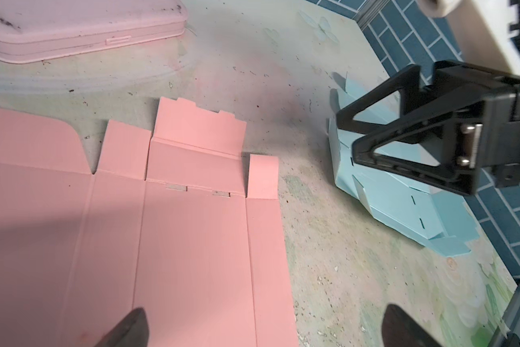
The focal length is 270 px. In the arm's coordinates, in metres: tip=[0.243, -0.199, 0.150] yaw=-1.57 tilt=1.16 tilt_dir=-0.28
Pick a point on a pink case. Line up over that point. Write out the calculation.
Pink case: at (39, 7)
Where the gripper would land: (154, 344)
Offset right in the image: about -0.154 m
Offset up in the image: about 0.227 m
Image right, in the arm's axes = (cos(yaw), sin(yaw)) = (cos(-1.57), sin(-1.57)) = (0.001, -1.000)
Image up, in the arm's axes = (-sin(yaw), cos(yaw)) = (1.000, 0.001)
Move = offset right * image right + offset up * image up = -0.154 * (0.001, -1.000) + 0.227 * (1.000, 0.001) = (0.227, 0.154) m
Target = tip + move = (0.243, -0.199) + (0.227, 0.154) = (0.470, -0.045) m
Length of the move = sqrt(0.227^2 + 0.154^2) = 0.274 m
Already lined up (within 0.02 m)? 0.274 >= 0.02, so no
